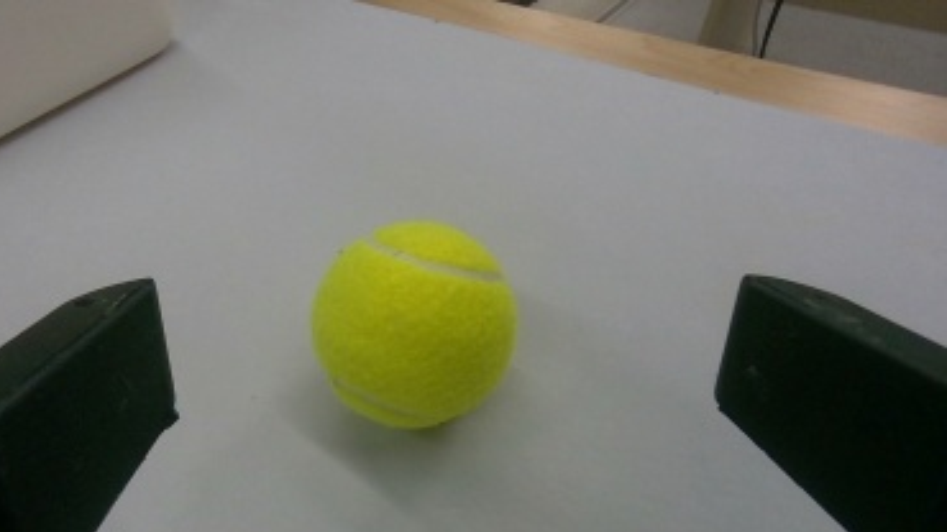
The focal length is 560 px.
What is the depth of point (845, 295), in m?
0.226
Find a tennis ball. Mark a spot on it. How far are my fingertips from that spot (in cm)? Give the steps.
Where the fingertips would meet: at (447, 339), depth ≈ 11.2 cm
Tennis ball: at (413, 320), depth ≈ 15.5 cm
Ahead = object depth - fingertip depth = 15.5 - 11.2 = 4.3 cm
Right of the fingertips ≈ -0.6 cm
Down from the fingertips ≈ -0.2 cm
Total distance = sqrt(ahead^2 + right^2 + down^2) = sqrt(4.3^2 + (-0.6)^2 + (-0.2)^2) = 4.3 cm
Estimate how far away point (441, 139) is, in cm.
31.5
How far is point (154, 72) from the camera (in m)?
0.388
